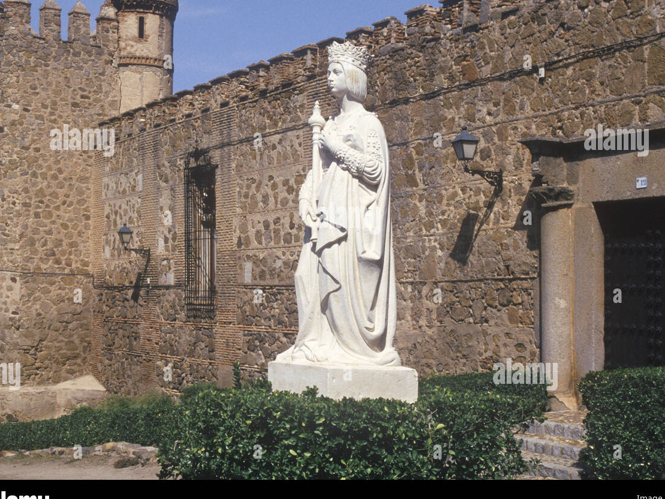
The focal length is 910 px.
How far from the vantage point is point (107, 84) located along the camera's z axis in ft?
69.8

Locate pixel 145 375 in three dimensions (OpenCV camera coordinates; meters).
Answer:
(-3.88, 2.62, 18.97)

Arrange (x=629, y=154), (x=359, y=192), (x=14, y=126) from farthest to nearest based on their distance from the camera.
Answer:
(x=14, y=126), (x=629, y=154), (x=359, y=192)

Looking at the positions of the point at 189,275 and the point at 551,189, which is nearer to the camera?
the point at 551,189

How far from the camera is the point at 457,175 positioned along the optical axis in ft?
38.3

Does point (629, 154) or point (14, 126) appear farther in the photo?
point (14, 126)

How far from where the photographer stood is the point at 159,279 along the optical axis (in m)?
18.9

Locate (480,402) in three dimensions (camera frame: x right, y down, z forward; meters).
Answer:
(1.06, 1.10, 6.50)

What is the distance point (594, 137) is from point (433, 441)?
502cm

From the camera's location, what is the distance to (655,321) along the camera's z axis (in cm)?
948

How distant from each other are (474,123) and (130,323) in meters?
10.8

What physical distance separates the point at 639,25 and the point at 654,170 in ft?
5.02

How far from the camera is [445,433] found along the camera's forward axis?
6043 millimetres

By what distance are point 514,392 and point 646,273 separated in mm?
2038

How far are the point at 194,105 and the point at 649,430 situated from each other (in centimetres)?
1319

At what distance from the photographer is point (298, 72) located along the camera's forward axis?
15112 millimetres

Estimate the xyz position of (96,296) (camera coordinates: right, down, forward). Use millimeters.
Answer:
(-5456, 1087, 21118)

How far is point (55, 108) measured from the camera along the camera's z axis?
2062cm

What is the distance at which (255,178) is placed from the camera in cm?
1615

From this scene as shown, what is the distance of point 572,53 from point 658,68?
118 cm

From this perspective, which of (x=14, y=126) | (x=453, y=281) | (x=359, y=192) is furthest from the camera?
(x=14, y=126)

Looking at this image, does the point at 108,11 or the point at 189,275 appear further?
the point at 108,11

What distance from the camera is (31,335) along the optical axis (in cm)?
2009
